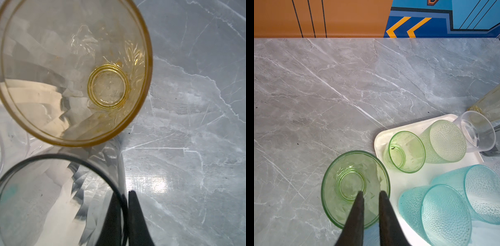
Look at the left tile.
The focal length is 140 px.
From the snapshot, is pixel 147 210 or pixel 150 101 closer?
pixel 150 101

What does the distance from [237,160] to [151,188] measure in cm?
14.3

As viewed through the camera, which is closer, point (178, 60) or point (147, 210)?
point (178, 60)

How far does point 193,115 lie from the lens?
0.686 ft

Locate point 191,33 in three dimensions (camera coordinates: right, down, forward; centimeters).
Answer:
(9.8, -12.2, 19.3)

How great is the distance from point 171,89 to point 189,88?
2.6 centimetres

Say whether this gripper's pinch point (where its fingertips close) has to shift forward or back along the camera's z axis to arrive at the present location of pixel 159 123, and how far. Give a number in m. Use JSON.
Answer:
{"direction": "forward", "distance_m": 0.117}

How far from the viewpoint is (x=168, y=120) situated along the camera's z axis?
0.212 meters

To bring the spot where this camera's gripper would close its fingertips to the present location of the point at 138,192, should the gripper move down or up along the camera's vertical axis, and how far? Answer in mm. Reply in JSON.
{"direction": "down", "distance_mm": 60}

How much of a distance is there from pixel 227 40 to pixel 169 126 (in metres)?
0.143

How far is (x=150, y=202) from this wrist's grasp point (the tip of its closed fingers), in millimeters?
162

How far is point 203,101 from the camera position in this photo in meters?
0.206

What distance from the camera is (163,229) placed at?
23.8cm

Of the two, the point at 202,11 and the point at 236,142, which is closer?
the point at 202,11

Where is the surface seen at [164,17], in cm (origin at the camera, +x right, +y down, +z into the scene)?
(5.9, -14.1, 19.1)

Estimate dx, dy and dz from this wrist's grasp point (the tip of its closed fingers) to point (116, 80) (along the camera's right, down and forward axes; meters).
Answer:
(-0.011, -0.105, 0.101)

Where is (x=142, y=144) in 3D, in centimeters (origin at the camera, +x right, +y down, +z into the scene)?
(3.0, 3.1, 21.8)

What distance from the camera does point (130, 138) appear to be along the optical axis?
0.218 meters

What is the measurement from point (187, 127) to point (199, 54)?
103 millimetres

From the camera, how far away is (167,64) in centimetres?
20.0

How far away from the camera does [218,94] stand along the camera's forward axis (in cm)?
20.3

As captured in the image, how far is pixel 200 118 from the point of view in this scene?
0.687 feet

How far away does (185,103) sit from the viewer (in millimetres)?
207

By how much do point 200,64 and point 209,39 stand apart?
0.113 ft

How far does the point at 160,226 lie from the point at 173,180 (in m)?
0.081
